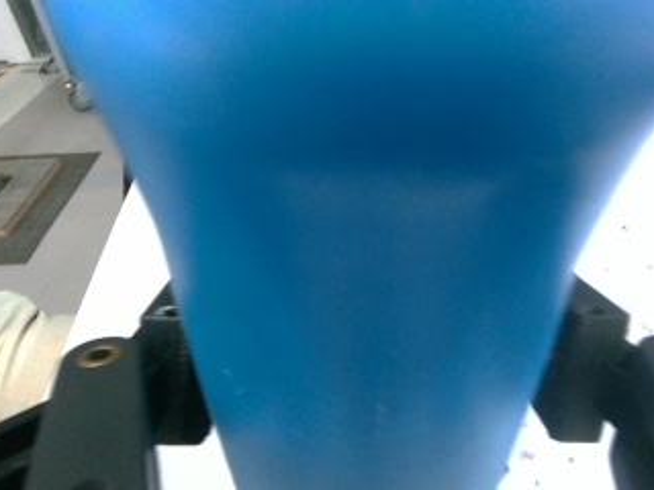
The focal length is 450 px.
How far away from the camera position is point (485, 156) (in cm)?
3.9

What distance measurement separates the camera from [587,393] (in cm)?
7.5

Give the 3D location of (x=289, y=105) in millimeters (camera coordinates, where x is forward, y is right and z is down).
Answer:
(35, -3, -11)

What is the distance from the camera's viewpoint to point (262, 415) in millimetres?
64

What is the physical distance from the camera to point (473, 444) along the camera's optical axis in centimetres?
7.0

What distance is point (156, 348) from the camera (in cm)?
7.4

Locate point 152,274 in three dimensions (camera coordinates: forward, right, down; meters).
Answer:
(0.231, -0.091, 0.015)

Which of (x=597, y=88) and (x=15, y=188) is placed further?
(x=15, y=188)

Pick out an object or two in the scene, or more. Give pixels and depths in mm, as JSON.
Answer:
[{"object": "bottle", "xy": [360, 227], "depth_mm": 42}]

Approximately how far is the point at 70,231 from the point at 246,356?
4.615ft

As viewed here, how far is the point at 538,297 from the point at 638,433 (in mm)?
28

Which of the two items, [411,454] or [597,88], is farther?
[411,454]

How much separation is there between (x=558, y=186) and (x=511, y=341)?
24mm

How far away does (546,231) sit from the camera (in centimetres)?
4.7

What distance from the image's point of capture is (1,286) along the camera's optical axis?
1105 millimetres

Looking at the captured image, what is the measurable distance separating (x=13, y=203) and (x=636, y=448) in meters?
1.619

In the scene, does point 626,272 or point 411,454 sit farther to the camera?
point 626,272

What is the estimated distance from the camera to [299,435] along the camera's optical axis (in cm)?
6.4
